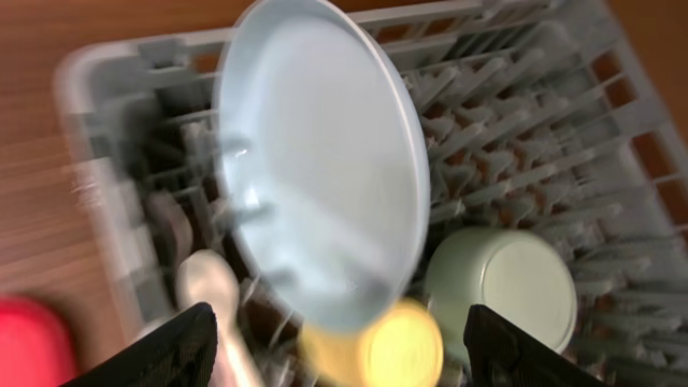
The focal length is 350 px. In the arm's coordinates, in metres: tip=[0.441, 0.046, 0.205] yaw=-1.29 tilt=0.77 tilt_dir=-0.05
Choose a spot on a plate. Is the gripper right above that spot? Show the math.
Plate: pixel (323, 161)
Spot straight below the gripper: (266, 305)
Gap right in the image ≈ 0.014 m
Gap up in the image ≈ 0.078 m
Image right, in the arm's axes = (cos(yaw), sin(yaw)) = (cos(-1.29), sin(-1.29)) = (0.277, -0.961)
Image up, in the arm's axes = (-sin(yaw), cos(yaw)) = (0.961, 0.277)
Move = gap right · image right + gap up · image up = 0.014 · (0.277, -0.961) + 0.078 · (0.961, 0.277) = (0.079, 0.008) m
Goal = tip + move = (0.441, 0.046) + (0.079, 0.008) = (0.520, 0.054) m
Length of the move = √(0.079² + 0.008²) = 0.079 m
Lined up (within 0.02 m)? 0.079 ≥ 0.02, so no
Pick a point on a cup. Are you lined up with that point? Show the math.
Cup: pixel (404, 344)
Spot straight below the gripper: (266, 305)
Gap right in the image ≈ 0.068 m
Gap up in the image ≈ -0.020 m
Image right, in the arm's axes = (cos(yaw), sin(yaw)) = (cos(-1.29), sin(-1.29)) = (0.277, -0.961)
Image up, in the arm's axes = (-sin(yaw), cos(yaw)) = (0.961, 0.277)
Move = gap right · image right + gap up · image up = 0.068 · (0.277, -0.961) + (-0.020) · (0.961, 0.277) = (0.000, -0.071) m
Goal = tip + move = (0.441, 0.046) + (0.000, -0.071) = (0.441, -0.025) m
Length of the move = √(0.000² + (-0.071)²) = 0.071 m
Lined up (within 0.02 m)? 0.071 ≥ 0.02, so no
